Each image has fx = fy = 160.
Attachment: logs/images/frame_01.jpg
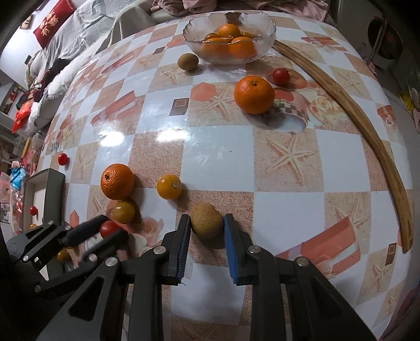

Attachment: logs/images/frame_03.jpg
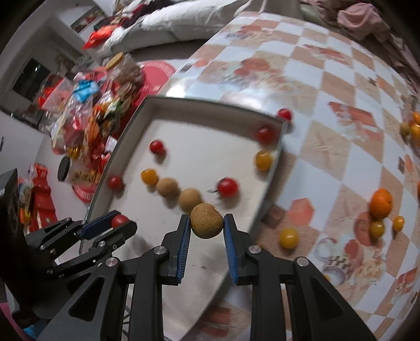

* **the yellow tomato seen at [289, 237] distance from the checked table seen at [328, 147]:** 4.7 inches.
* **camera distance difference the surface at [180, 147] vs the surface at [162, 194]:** 1.2 inches.
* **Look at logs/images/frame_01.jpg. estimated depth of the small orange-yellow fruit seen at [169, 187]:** 5.0 inches.
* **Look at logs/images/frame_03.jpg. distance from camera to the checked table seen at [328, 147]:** 6.1 inches.
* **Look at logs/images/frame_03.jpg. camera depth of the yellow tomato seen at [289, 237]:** 5.3 inches.
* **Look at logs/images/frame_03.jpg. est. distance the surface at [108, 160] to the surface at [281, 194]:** 9.2 inches.
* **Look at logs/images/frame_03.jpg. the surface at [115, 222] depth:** 6.1 inches.
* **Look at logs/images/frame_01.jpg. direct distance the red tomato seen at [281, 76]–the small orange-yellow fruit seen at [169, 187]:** 6.4 inches.
